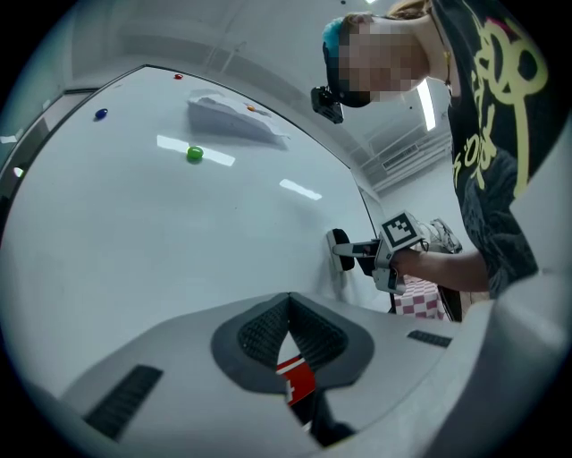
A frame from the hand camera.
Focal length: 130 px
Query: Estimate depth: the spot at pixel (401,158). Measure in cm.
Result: 254.2 centimeters
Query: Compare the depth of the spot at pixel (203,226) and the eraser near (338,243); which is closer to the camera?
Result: the spot at pixel (203,226)
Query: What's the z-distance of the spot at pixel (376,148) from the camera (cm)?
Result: 269.5 centimeters
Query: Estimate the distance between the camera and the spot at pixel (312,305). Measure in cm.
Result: 8.4 centimeters
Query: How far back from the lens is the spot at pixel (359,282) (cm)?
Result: 37.5 centimeters
